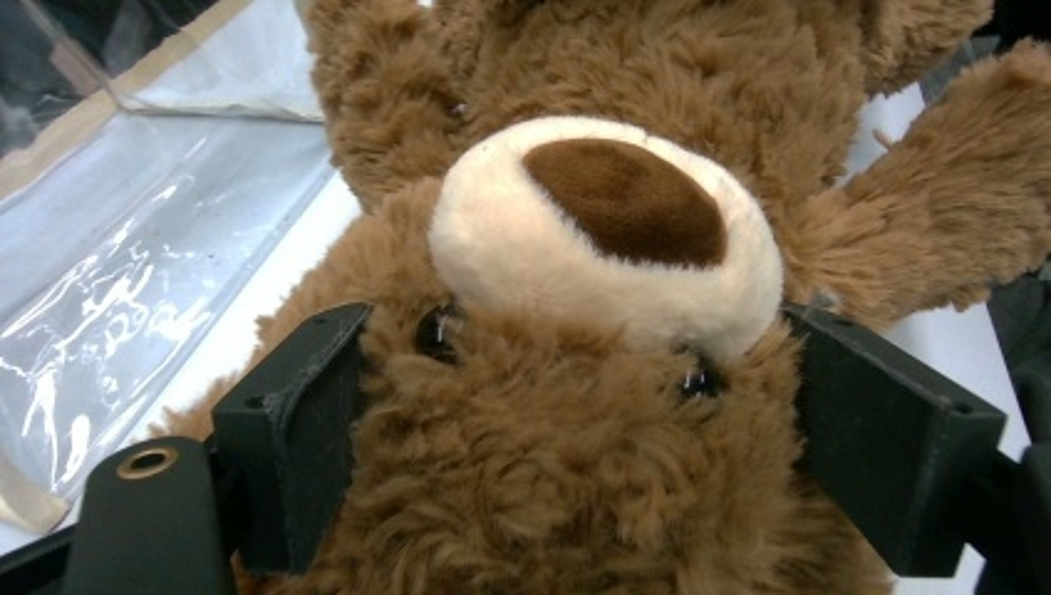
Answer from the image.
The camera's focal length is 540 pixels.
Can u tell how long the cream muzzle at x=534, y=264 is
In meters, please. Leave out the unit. 0.055
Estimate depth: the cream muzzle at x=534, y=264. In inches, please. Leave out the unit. 3.1
